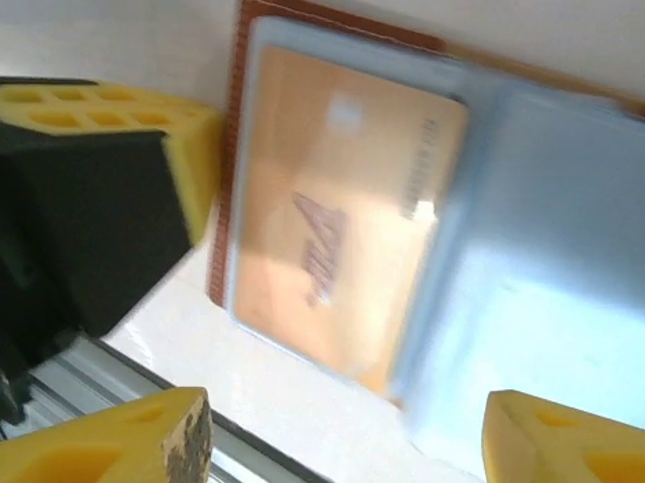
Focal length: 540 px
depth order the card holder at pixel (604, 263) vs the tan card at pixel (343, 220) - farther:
the tan card
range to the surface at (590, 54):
105 millimeters
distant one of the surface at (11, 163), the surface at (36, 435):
the surface at (11, 163)
